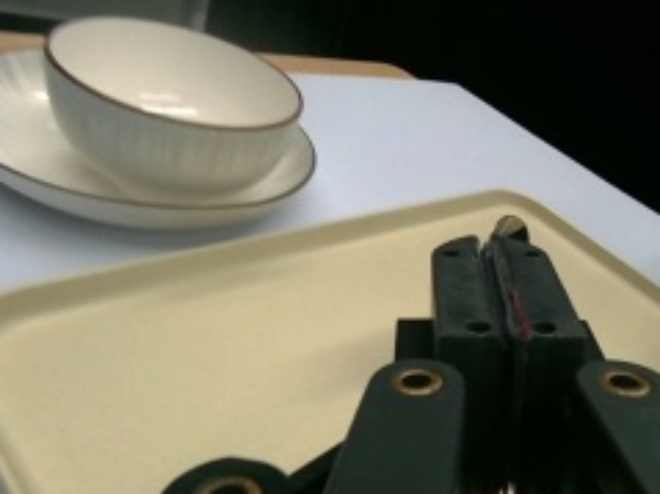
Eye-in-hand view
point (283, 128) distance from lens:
29.1 centimeters
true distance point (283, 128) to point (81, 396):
14.3 centimeters
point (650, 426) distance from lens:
5.9 centimeters
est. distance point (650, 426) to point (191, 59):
33.3 centimeters
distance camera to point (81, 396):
22.4 centimeters
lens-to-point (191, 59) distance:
34.9 centimeters
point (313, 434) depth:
23.4 centimeters
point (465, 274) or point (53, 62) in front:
point (465, 274)
